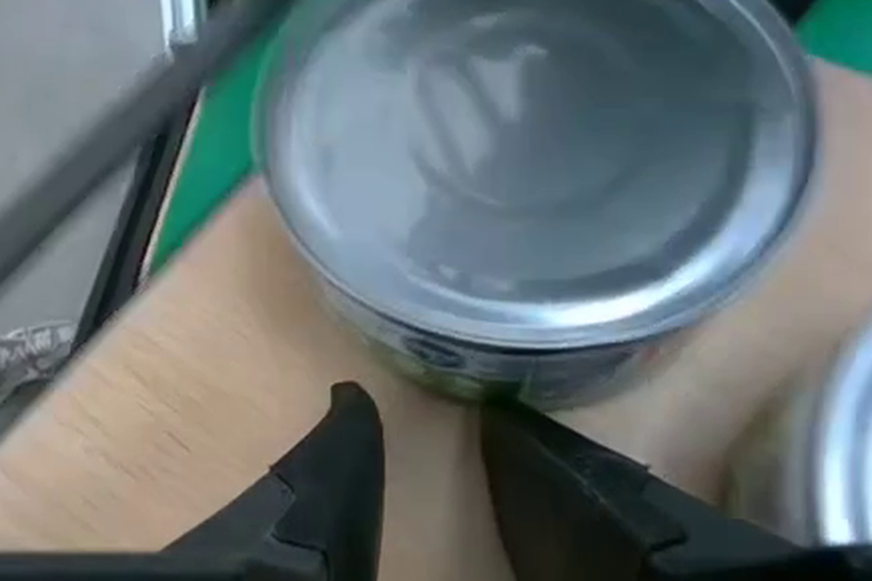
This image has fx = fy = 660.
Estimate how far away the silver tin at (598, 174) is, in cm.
8.8
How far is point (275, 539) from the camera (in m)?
0.060
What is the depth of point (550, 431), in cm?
8.8
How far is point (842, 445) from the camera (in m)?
0.081
